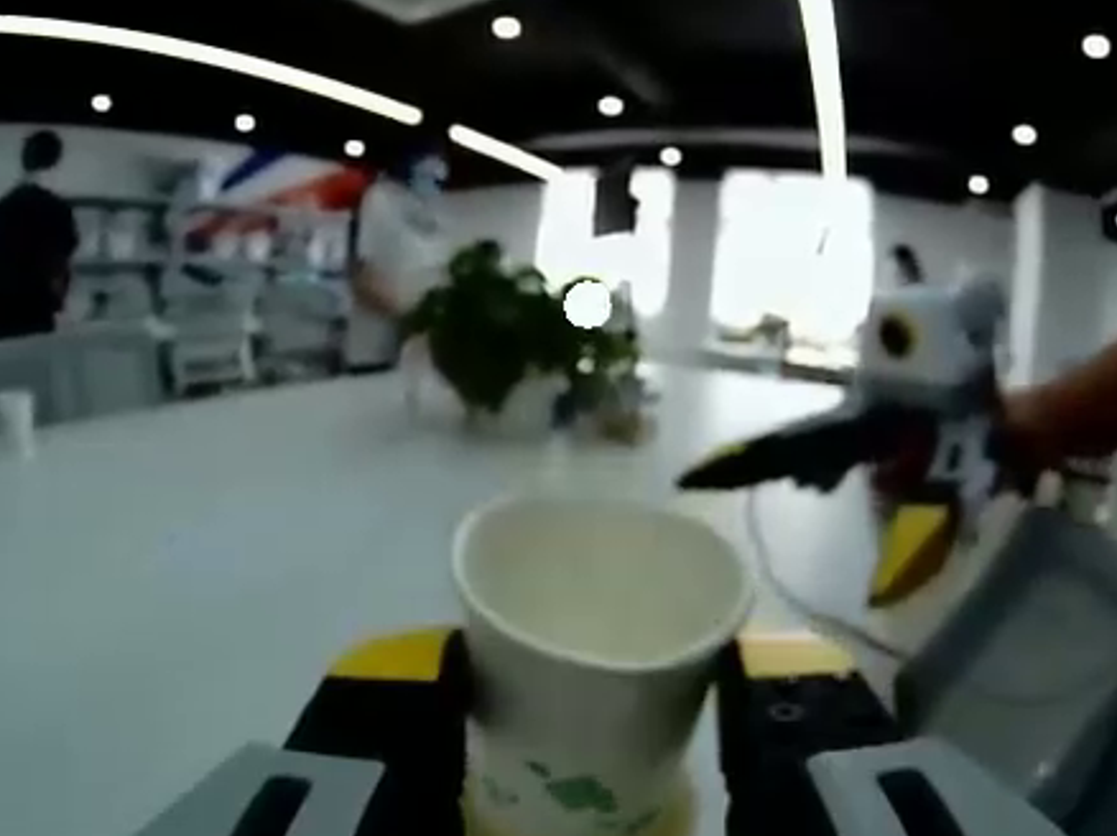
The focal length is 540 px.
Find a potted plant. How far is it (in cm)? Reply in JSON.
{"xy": [496, 327], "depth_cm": 77.9}
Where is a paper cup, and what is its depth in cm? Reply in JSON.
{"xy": [603, 607], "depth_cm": 12.6}
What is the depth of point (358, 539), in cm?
47.3
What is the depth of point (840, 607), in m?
0.398
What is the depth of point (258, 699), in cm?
24.4
